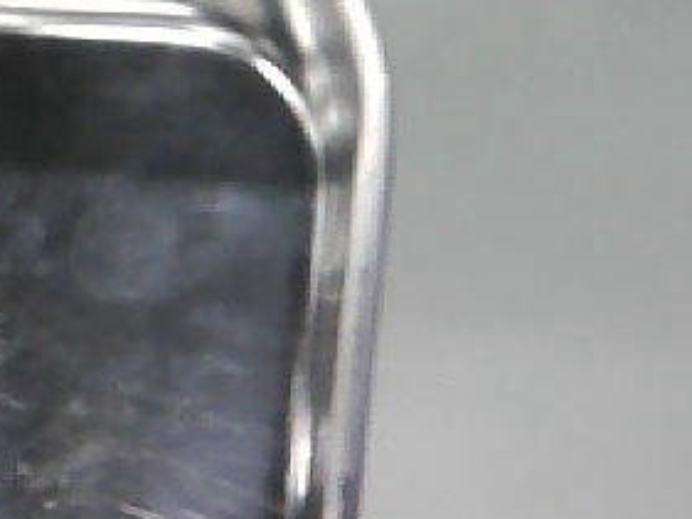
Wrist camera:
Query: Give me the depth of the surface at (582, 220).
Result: 1.35 metres
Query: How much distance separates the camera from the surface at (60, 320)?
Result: 0.15 metres
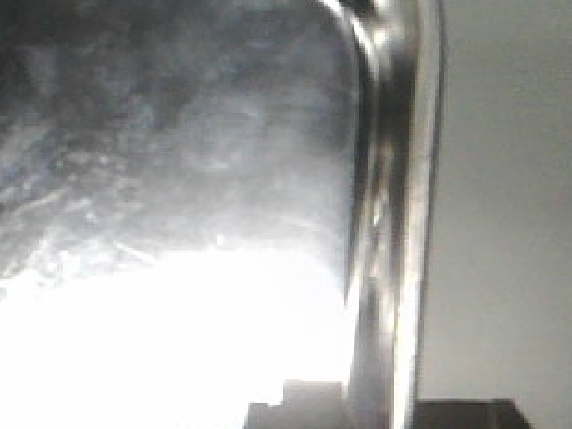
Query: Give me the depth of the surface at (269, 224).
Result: 0.15 metres
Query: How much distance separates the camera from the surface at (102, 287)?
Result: 0.15 metres
